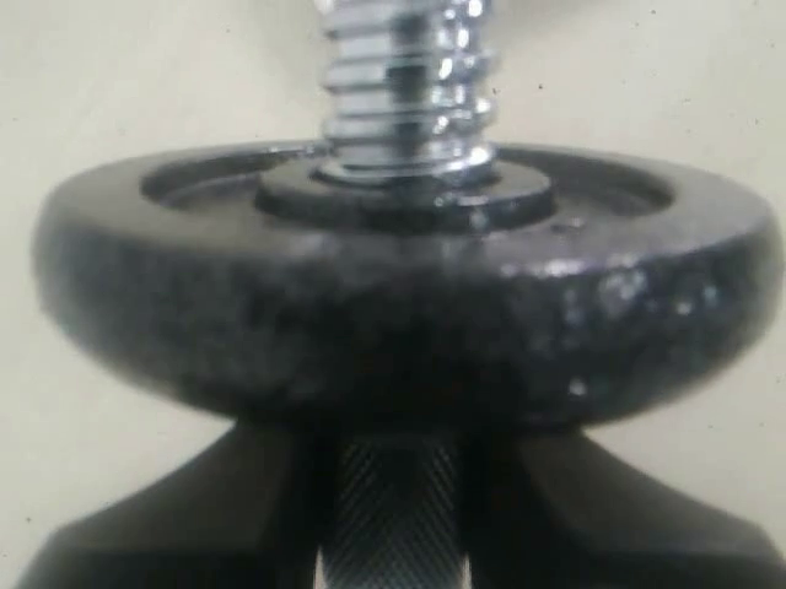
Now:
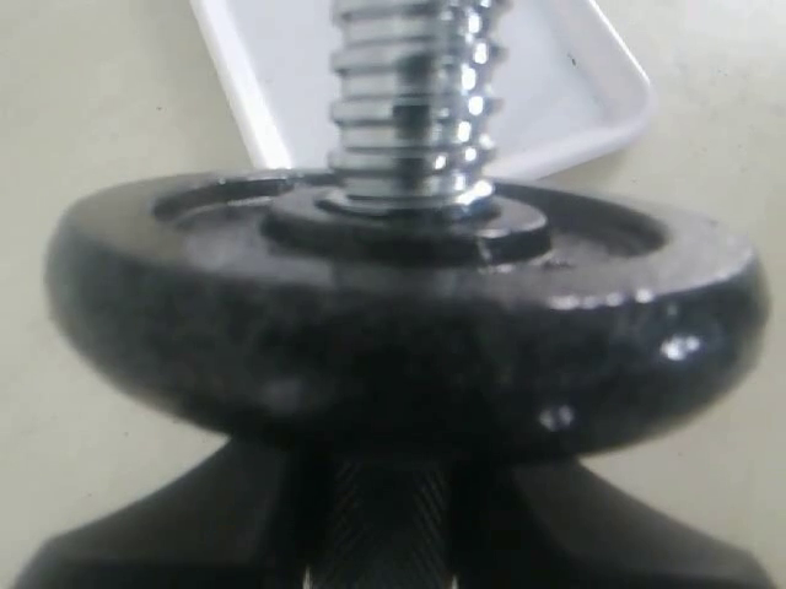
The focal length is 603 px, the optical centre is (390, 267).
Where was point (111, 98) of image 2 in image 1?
out of view
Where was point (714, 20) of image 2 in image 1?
out of view
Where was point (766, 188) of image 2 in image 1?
out of view
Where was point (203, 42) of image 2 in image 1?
out of view
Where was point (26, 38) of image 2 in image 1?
out of view
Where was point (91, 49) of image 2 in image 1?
out of view
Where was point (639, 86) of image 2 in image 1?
out of view
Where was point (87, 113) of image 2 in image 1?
out of view
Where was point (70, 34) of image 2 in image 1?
out of view
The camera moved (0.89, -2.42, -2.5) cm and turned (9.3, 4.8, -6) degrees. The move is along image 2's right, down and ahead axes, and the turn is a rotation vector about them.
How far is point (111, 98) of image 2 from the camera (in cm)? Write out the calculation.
In image 1: out of view, so can't triangulate
Estimated depth ≈ 33.6 cm
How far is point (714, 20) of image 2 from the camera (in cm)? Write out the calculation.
In image 1: out of view, so can't triangulate
Estimated depth ≈ 35.7 cm
